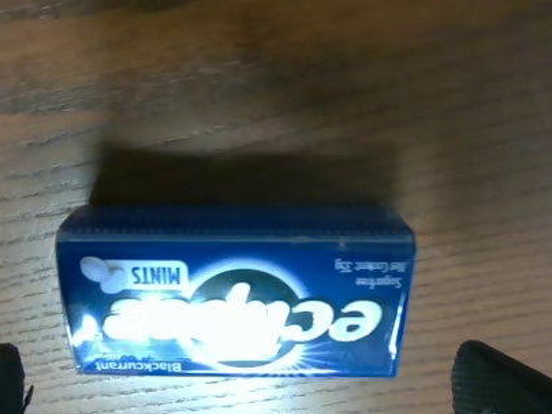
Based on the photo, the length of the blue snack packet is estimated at 3 inches.
